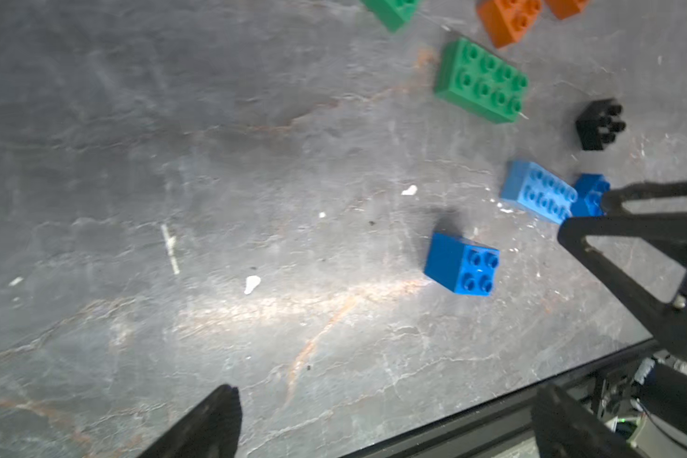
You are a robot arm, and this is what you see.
Question: Forward gap along the tool axis between gripper tips and the long green brick near [479, 82]?
(1) 4.1 in
(2) 9.7 in
(3) 6.3 in
(4) 14.9 in
Answer: (3) 6.3 in

Question: fingertips to the orange-brown brick near [510, 10], full move in tool frame pls
(1) right by 3.3 in, up by 4.4 in and forward by 7.2 in
(2) left by 3.3 in, down by 4.4 in and forward by 7.2 in
(3) right by 3.3 in, down by 4.4 in and forward by 7.2 in
(4) left by 3.3 in, up by 4.4 in and forward by 7.2 in
Answer: (1) right by 3.3 in, up by 4.4 in and forward by 7.2 in

Question: distance from fingertips to the dark blue lego brick near [463, 262]?
(1) 8.2 in
(2) 13.9 in
(3) 23.6 in
(4) 4.8 in
Answer: (4) 4.8 in

Question: Would you say the long green brick near [479, 82] is left or right of the gripper?
(1) left
(2) right
Answer: (2) right

